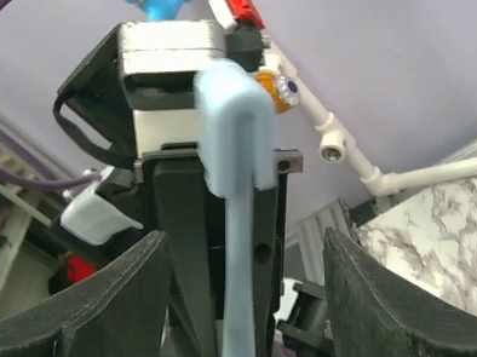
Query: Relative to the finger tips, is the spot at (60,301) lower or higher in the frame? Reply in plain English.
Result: The spot at (60,301) is lower in the frame.
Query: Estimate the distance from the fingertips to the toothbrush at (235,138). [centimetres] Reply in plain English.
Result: 5.2 cm.
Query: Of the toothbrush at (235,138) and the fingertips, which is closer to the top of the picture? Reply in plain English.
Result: The toothbrush at (235,138) is closer to the top edge than the fingertips.
